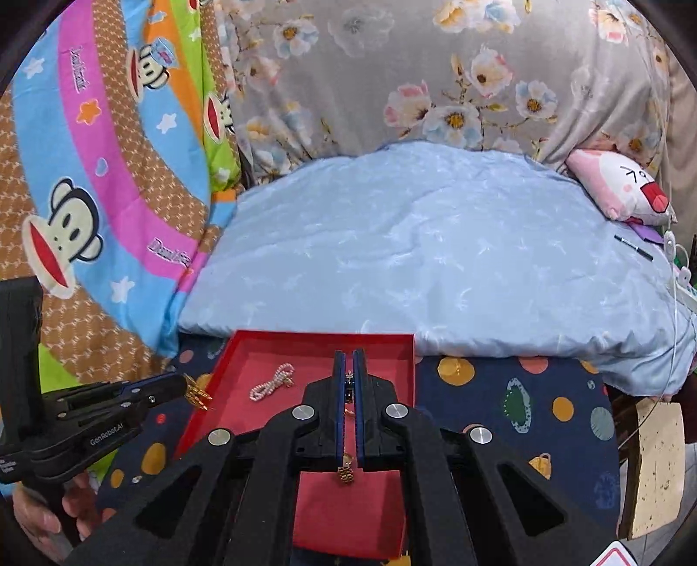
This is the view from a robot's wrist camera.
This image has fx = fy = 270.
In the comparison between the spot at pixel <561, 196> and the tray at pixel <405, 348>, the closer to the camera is the tray at pixel <405, 348>.
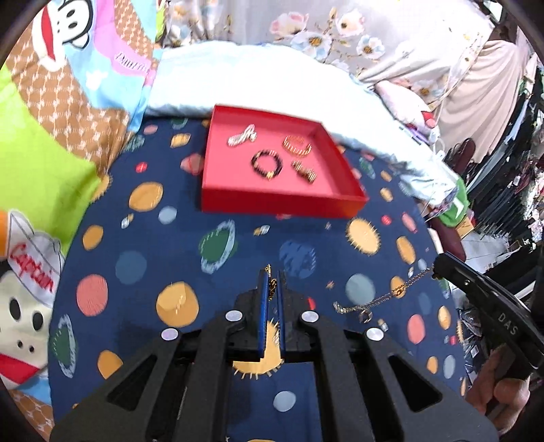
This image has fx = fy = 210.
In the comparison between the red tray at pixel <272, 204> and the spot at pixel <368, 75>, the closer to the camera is the red tray at pixel <272, 204>.
